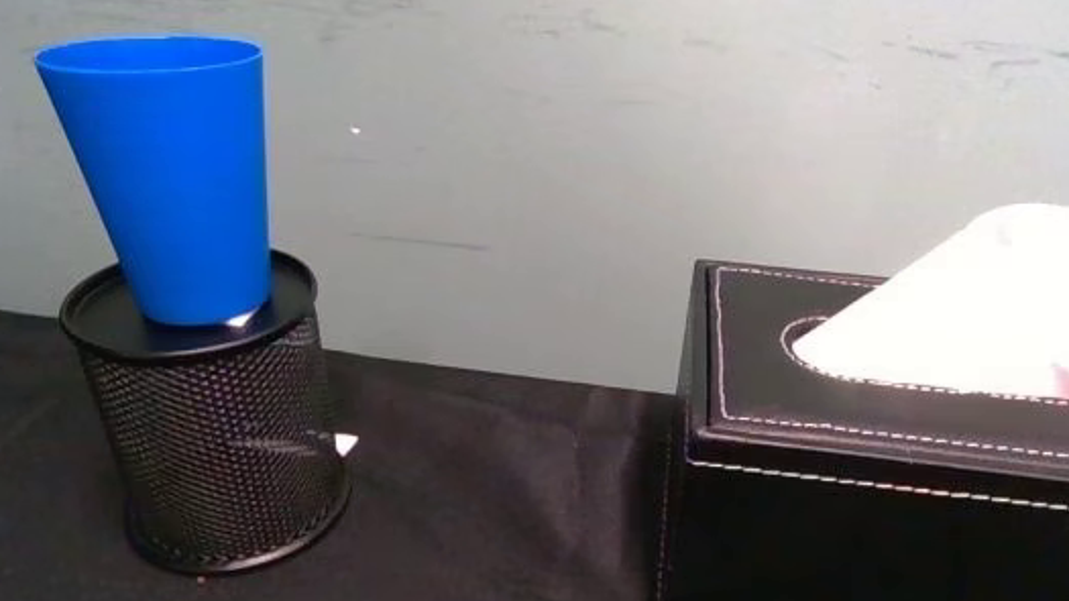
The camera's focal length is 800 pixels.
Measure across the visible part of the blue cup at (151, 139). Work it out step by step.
True size ≈ 9.3 cm
Edge pixels: (148, 39), (159, 320)
Apparent size = √((159 - 148)² + (320 - 39)²) = 281 px
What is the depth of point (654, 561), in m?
0.317
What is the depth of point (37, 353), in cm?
42.5
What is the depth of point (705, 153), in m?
0.607
